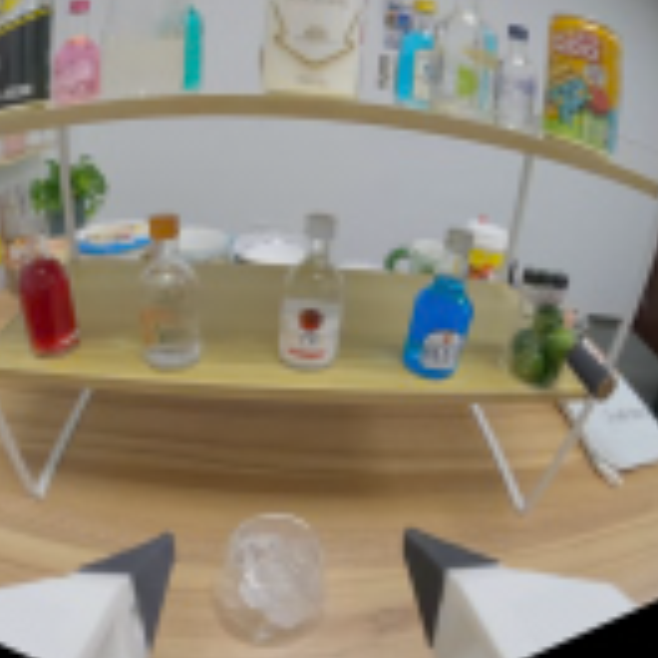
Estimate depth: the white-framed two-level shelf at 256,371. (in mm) 279 millimetres.
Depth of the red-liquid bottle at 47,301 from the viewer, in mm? 242 millimetres.
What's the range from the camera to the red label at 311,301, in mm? 259 millimetres.
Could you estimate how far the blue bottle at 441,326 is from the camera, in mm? 273 millimetres.
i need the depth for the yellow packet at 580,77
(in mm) 198 millimetres.
